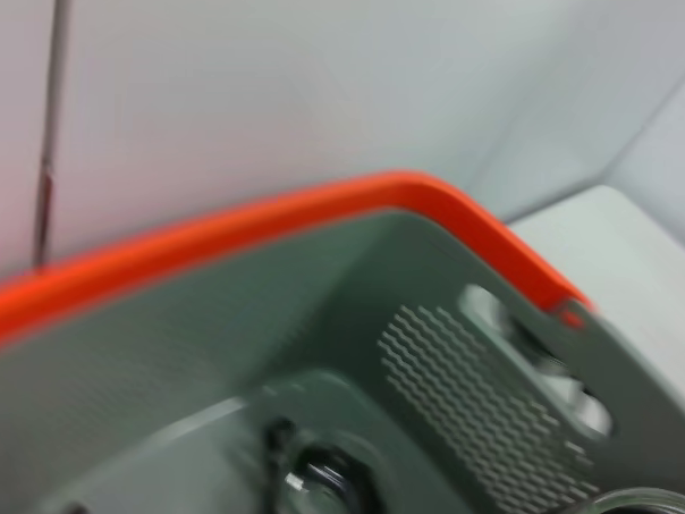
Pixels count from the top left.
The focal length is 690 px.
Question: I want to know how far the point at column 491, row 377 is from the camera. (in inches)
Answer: 17.7 in.

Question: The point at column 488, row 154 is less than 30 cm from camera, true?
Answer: No.

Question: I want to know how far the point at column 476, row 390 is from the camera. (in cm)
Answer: 46.0 cm.

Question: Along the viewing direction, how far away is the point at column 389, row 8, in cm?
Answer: 35.6 cm.

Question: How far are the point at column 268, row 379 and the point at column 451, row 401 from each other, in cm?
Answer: 13.1 cm.

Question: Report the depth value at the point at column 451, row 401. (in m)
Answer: 0.477 m.

